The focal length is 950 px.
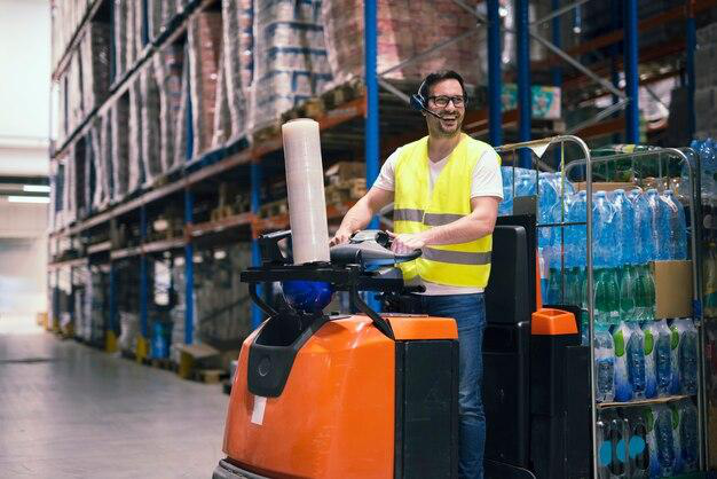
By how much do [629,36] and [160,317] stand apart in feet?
25.7

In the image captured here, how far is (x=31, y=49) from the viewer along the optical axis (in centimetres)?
2353

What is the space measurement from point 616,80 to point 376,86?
4.43 meters

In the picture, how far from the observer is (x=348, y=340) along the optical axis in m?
2.62

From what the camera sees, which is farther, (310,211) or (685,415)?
(685,415)

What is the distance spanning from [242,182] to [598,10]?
5.30 m

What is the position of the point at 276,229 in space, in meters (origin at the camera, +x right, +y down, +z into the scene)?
(-0.69, -0.08, 8.09)

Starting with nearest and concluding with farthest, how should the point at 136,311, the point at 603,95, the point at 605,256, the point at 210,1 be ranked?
the point at 605,256 → the point at 210,1 → the point at 603,95 → the point at 136,311

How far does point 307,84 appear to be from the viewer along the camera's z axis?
288 inches

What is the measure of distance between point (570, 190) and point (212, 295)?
24.3 feet

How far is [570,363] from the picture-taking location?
10.5 feet

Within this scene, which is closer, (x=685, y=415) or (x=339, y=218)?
(x=685, y=415)

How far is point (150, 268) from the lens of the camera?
1379 cm

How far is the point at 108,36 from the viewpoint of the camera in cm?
1655

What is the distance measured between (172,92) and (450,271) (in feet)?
28.2

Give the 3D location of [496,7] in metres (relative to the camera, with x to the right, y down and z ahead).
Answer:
(1.00, -1.68, 6.91)

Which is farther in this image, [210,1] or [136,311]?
[136,311]

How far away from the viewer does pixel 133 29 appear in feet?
43.5

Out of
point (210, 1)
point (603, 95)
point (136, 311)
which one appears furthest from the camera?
point (136, 311)

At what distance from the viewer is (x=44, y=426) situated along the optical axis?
275 inches

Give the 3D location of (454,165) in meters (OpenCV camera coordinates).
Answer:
(0.30, -0.23, 2.97)

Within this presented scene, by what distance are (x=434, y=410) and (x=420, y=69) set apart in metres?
4.06

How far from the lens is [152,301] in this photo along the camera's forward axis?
45.0 ft
